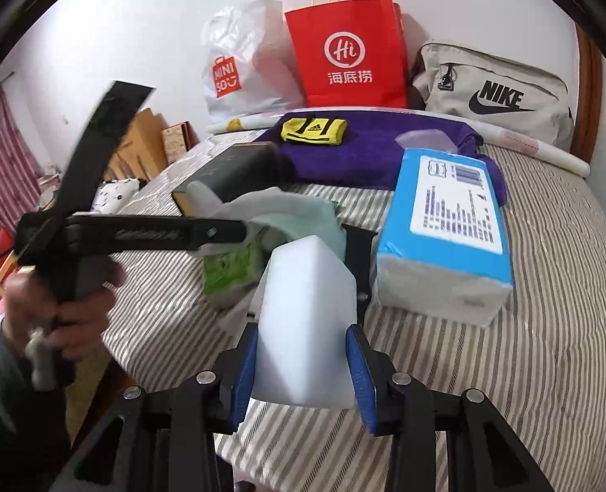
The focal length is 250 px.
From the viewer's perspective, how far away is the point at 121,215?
0.366 ft

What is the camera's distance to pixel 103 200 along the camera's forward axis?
1086 mm

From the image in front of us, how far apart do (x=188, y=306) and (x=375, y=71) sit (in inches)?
20.57

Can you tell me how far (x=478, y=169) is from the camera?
186 millimetres

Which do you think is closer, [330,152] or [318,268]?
[318,268]

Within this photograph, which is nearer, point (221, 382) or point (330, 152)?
point (221, 382)

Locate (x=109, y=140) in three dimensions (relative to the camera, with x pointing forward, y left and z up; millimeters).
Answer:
(107, 113, 65)

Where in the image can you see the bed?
(504,397)

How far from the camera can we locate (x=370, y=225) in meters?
0.24

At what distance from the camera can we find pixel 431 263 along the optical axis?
12.9 cm

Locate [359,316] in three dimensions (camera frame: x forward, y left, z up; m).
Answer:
(0.178, -0.042, -0.051)

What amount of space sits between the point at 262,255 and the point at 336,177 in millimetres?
146

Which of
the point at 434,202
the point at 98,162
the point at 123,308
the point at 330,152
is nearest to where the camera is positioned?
the point at 98,162

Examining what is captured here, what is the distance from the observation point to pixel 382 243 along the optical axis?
14.8cm

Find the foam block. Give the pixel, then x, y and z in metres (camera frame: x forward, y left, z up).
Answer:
(305, 327), at (0.094, -0.001, -0.031)

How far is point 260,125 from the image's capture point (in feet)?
1.74

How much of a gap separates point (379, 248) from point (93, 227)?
16.2cm

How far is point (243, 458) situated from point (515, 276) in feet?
0.86

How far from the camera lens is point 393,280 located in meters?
0.15
